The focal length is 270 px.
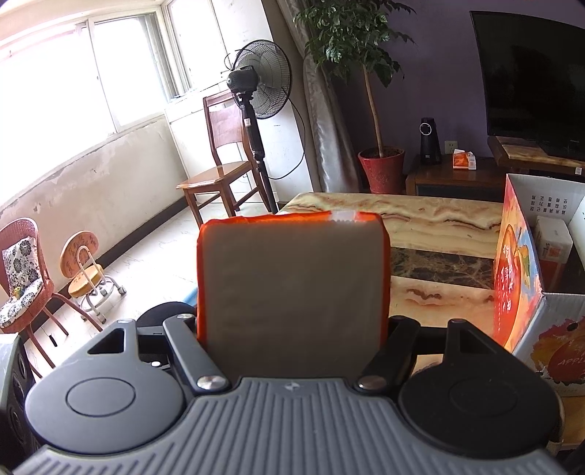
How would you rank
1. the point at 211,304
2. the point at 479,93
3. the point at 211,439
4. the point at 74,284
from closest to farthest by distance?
the point at 211,439 → the point at 211,304 → the point at 479,93 → the point at 74,284

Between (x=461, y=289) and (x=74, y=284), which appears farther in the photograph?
(x=74, y=284)

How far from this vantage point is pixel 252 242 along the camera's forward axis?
84 mm

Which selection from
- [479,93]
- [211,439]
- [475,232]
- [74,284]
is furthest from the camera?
[74,284]

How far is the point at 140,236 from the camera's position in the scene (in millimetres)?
2268

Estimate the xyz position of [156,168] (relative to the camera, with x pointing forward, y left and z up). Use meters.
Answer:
(2.336, 1.322, 0.671)

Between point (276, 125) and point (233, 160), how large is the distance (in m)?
0.648

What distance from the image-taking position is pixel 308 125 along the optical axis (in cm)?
148.4

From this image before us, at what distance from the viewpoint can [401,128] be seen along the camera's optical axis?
1496 millimetres

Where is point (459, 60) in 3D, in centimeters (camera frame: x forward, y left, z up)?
(108.4, -93.4, 101.0)

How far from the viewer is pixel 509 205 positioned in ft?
1.194

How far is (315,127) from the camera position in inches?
58.02

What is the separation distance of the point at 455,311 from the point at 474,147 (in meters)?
1.392

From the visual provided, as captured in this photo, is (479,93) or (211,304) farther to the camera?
(479,93)

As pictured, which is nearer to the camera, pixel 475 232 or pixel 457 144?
pixel 475 232

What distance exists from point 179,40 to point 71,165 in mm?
1623

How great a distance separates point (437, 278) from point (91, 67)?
2.879 meters

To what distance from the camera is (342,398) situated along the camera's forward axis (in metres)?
0.052

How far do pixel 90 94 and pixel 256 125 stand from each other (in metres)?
1.794

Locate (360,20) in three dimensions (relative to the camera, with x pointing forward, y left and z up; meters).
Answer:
(0.868, -0.287, 0.935)

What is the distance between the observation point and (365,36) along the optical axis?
0.888 metres

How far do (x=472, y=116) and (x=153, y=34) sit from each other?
295.5 centimetres

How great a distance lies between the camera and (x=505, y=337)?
0.272 m
